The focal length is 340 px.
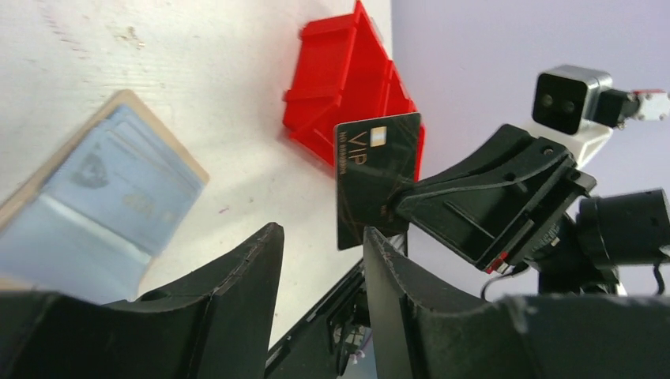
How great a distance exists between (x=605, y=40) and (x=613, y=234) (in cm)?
50.9

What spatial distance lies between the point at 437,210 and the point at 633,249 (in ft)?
0.516

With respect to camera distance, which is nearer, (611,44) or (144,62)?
(144,62)

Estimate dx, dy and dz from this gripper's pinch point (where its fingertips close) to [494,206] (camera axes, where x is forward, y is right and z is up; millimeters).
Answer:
(85, 116, 8)

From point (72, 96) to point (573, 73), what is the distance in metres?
0.342

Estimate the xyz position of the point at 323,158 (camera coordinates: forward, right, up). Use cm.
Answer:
(45.1, -1.3, 4.7)

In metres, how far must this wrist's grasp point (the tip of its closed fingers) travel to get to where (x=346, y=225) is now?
0.069

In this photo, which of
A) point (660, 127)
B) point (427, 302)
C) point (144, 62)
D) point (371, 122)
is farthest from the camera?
point (660, 127)

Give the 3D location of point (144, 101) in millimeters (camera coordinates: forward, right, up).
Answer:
(265, -147, 72)

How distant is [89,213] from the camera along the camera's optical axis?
226 millimetres

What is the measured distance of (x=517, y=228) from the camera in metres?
0.232

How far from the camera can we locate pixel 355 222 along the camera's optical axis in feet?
0.715

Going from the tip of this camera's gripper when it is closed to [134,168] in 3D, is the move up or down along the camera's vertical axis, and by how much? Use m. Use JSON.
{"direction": "up", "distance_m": 0.035}

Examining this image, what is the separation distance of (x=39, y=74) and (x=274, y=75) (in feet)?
0.760

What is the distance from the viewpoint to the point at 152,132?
0.864 ft

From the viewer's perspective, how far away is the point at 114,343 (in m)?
0.043

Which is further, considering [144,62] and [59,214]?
[144,62]

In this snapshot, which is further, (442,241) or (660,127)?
(660,127)

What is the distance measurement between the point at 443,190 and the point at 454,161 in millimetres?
578

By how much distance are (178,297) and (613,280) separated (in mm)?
349

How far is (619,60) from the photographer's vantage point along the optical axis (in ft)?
1.899

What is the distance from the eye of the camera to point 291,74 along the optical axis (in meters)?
0.427

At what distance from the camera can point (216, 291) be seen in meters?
0.077

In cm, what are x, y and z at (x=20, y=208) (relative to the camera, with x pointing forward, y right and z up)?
(20.2, -18.7, -0.9)

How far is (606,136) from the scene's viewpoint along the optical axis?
243 mm

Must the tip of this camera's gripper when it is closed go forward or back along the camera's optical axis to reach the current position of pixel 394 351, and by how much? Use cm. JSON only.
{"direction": "back", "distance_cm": 7.6}

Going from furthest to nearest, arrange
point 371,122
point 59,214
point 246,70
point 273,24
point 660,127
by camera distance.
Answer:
point 660,127, point 273,24, point 246,70, point 59,214, point 371,122
